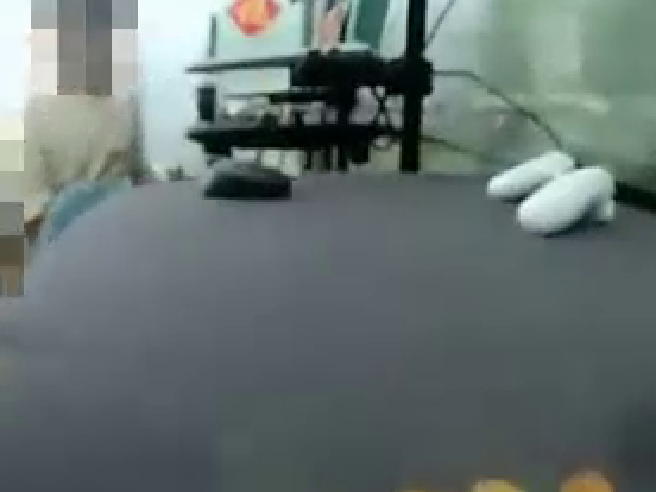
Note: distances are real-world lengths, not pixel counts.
The Euclidean distance from the spot at pixel (526, 43) to the spot at pixel (521, 150) measures 228 millimeters.
Comparing the spot at pixel (526, 43) with the spot at pixel (131, 483), the nearer to the camera is the spot at pixel (131, 483).
The spot at pixel (521, 150) appears at a camera distance of 973 millimeters.
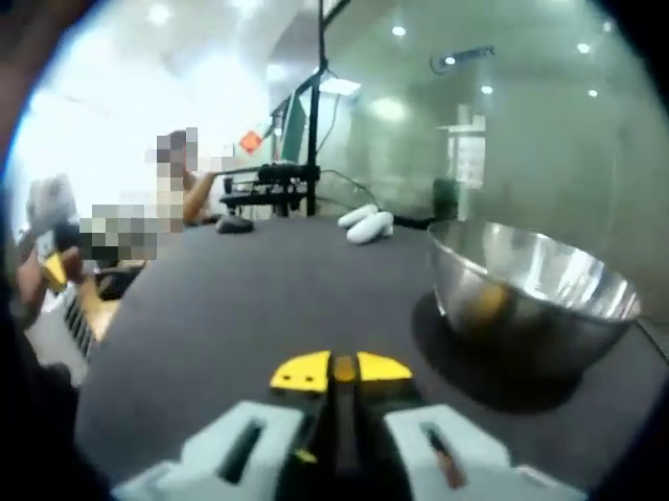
The Euclidean distance from the spot at pixel (195, 270) to the spot at pixel (468, 416) measures 362 millimeters.
Comparing the spot at pixel (372, 145) with the spot at pixel (195, 270), the nearer to the camera is the spot at pixel (195, 270).
The spot at pixel (413, 235) appears at a camera distance of 500 millimeters.
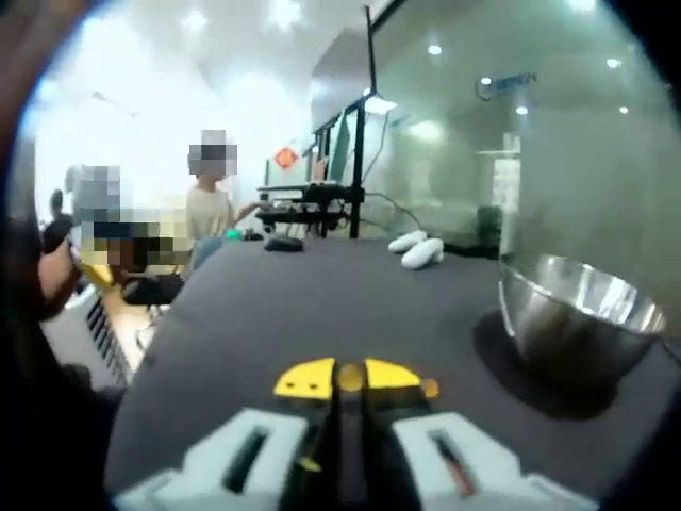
The Euclidean distance from the spot at pixel (272, 274) to the spot at pixel (474, 224) measures 615 millimeters.
Comparing the spot at pixel (474, 224) with the spot at pixel (499, 316), the nearer to the camera is the spot at pixel (499, 316).
The spot at pixel (272, 274) appears at a camera distance of 369 millimeters.
